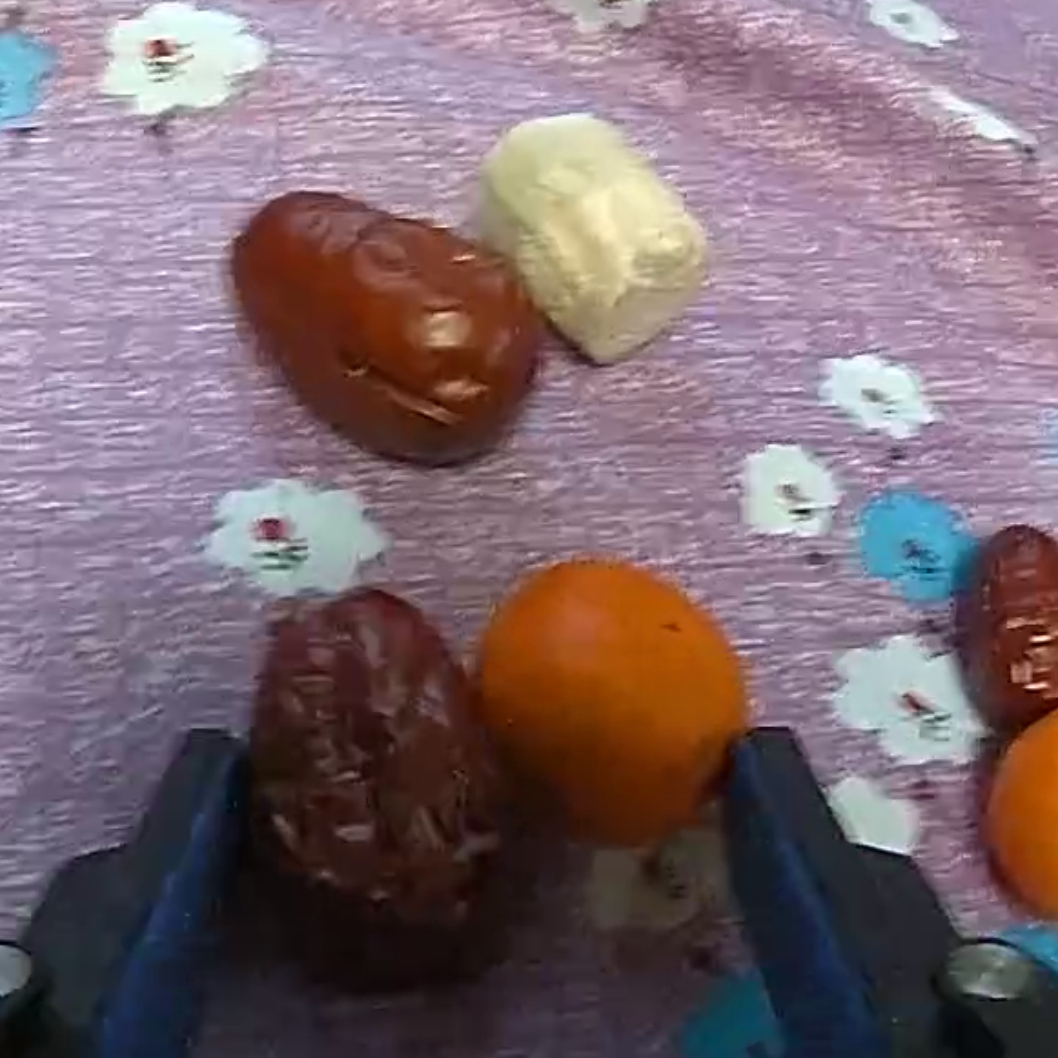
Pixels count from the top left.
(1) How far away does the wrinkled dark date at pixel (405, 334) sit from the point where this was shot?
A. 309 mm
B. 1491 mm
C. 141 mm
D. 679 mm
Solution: C.
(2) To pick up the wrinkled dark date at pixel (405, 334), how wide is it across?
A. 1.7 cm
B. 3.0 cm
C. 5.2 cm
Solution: B.
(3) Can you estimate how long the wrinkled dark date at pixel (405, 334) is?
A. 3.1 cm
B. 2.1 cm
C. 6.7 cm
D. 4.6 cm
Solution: D.
